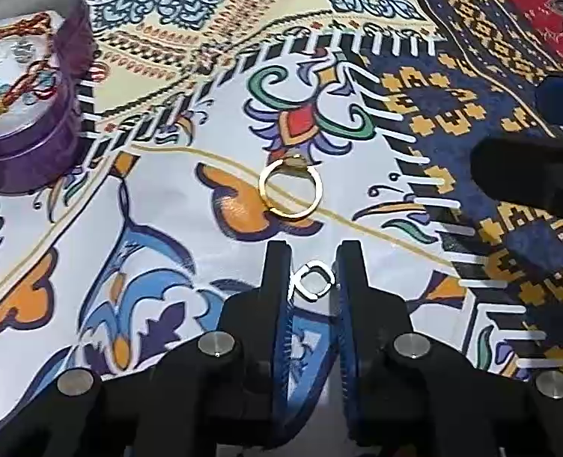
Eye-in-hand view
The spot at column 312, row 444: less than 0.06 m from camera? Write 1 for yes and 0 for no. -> 0
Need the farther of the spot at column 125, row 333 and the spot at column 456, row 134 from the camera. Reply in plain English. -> Of the pair the spot at column 125, row 333 and the spot at column 456, row 134, the one farther out is the spot at column 456, row 134.
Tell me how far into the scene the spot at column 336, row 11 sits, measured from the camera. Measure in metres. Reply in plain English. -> Measured from the camera, the spot at column 336, row 11 is 0.18 m away.
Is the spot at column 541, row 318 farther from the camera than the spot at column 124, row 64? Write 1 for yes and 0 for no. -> 0
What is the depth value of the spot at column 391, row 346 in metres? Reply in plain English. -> The range from the camera to the spot at column 391, row 346 is 0.08 m.
